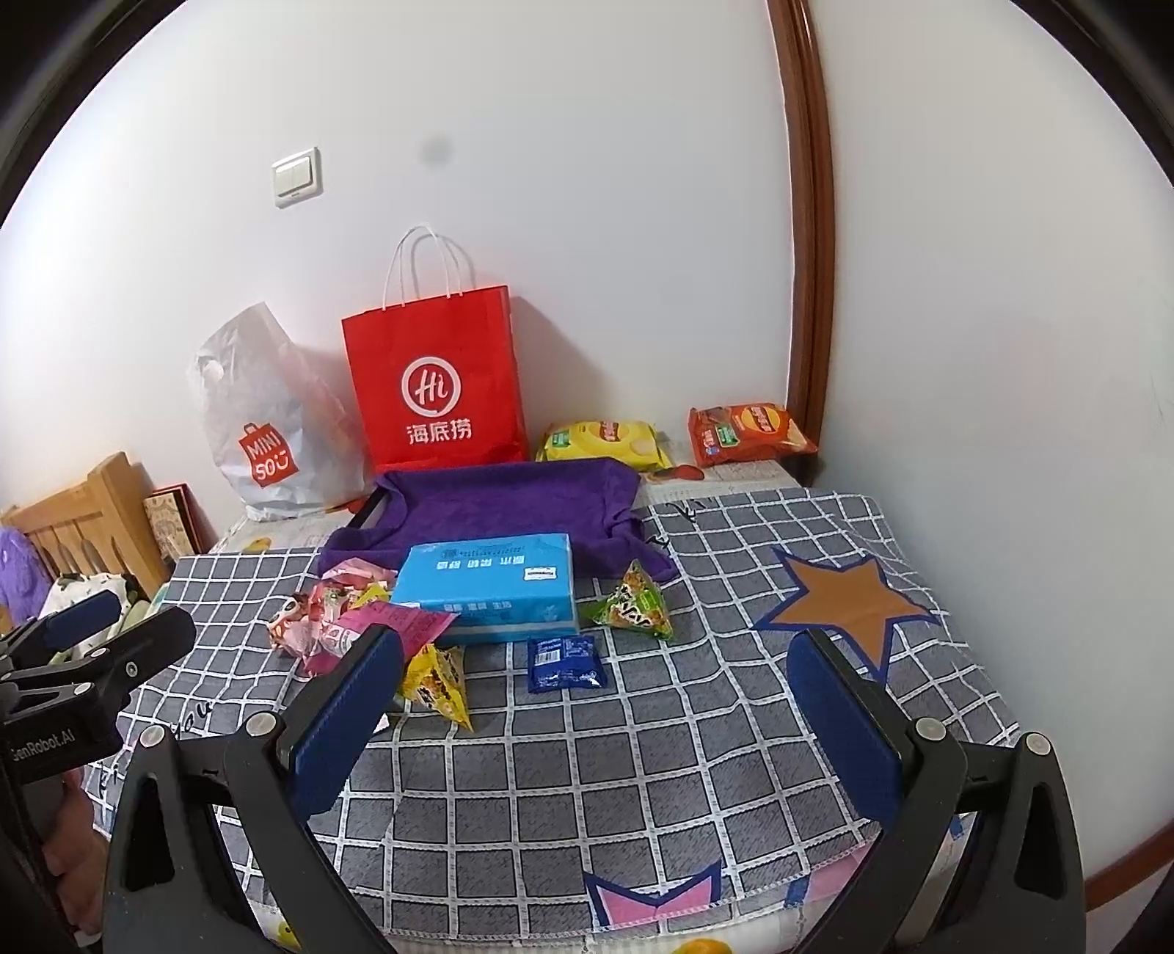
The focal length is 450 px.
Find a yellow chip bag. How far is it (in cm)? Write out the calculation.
Location: (629, 442)
Edge pixels: (546, 436), (659, 447)
Span in pixels = √((659 - 546)² + (447 - 436)²) = 114 px
Real span ≈ 16.5 cm
Depth = focal length · real span / span in pixels = 450 · 16.5 / 114 = 65.1 cm
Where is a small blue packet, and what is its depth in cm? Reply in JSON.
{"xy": [560, 664], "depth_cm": 33.3}
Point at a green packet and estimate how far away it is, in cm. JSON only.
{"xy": [637, 607], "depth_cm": 35.8}
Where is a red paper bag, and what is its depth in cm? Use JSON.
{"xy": [434, 369], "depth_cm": 55.6}
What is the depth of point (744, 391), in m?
0.729
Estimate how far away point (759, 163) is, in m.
0.528
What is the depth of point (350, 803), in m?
0.227
